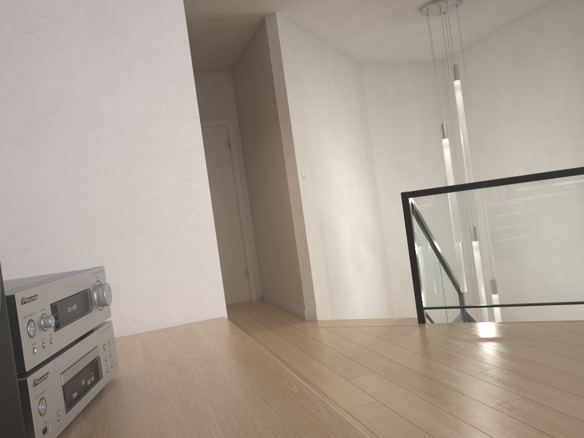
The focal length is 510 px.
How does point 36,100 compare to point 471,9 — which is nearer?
point 36,100

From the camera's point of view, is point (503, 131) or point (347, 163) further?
point (503, 131)

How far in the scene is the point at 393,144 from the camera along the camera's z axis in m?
6.50

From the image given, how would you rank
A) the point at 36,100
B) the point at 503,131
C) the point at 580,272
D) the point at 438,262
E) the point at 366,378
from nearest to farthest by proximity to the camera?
the point at 36,100 < the point at 366,378 < the point at 580,272 < the point at 438,262 < the point at 503,131

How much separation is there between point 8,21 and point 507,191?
3222mm

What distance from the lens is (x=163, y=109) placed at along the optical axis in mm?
1145

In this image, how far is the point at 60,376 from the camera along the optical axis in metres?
0.59

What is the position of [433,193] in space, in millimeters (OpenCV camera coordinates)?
(1035, -186, 3708)

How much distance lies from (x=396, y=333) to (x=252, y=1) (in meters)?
2.84

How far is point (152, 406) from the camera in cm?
63

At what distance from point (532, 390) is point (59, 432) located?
90.8 inches

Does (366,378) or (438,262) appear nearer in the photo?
(366,378)

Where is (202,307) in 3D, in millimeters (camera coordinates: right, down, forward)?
(-206, 202, 1159)

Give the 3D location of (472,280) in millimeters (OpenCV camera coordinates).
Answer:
(1302, 442, 3649)

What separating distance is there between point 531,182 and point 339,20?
2.42 m

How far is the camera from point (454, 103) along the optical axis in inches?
262

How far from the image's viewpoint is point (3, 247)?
3.40ft

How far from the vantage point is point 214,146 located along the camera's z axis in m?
5.79

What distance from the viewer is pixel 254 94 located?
5.10 m

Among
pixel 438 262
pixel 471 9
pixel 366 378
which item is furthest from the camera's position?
pixel 471 9

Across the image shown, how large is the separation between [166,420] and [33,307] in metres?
0.19

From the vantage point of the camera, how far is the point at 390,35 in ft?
17.7

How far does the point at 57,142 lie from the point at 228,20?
3693 millimetres
